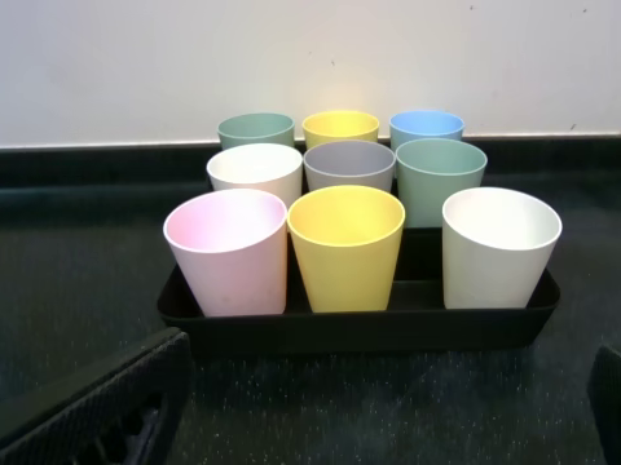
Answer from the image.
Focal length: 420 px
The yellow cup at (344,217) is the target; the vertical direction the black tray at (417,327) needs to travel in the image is up.
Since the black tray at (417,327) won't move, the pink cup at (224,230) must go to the right in the image to meet it.
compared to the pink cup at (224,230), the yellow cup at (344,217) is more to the right in this shot.
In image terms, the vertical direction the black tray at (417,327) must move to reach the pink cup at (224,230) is up.
